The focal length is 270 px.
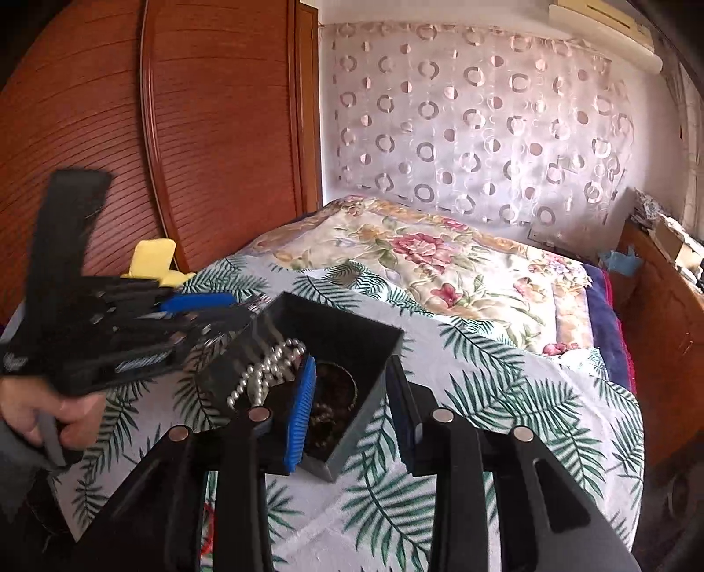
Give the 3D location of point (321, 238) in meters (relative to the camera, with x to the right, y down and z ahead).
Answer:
(-0.113, -0.227, 1.030)

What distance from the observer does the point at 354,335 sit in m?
0.24

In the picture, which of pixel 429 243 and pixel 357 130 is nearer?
pixel 429 243

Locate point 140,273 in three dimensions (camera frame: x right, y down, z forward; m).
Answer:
(-0.492, -0.056, 0.492)

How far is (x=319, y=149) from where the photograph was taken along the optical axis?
202.0 cm

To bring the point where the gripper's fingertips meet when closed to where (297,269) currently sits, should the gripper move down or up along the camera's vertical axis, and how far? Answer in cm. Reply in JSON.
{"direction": "up", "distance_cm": 12.4}

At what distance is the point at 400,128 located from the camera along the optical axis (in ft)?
5.48

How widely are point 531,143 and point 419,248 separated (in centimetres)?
124.6

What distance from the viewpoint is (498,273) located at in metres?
0.91

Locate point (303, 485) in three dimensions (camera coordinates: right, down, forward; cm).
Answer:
(-3.6, 14.4, 16.8)

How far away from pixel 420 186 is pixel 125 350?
2072 mm

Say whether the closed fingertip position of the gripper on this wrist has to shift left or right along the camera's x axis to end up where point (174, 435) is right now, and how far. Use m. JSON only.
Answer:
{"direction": "left", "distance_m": 0.053}

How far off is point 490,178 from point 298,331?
1.86 m

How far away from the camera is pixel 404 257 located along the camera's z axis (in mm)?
982

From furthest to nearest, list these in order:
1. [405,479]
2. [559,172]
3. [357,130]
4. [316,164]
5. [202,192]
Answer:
[316,164] → [357,130] → [559,172] → [202,192] → [405,479]

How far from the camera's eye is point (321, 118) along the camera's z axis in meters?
1.89

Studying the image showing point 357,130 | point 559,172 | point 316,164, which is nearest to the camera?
point 559,172

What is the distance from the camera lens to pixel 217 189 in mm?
871

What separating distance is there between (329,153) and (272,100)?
122.1 cm

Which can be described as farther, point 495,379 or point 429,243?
point 429,243

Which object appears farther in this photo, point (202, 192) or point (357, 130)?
point (357, 130)

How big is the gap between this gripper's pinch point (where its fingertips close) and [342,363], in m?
0.12

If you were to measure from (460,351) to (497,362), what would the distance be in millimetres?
44

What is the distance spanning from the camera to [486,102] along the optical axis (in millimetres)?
1266

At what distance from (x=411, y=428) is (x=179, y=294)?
181 mm

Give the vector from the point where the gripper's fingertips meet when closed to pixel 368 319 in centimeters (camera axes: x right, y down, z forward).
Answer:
(1.4, -1.8, 10.0)

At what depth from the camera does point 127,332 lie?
0.10 metres
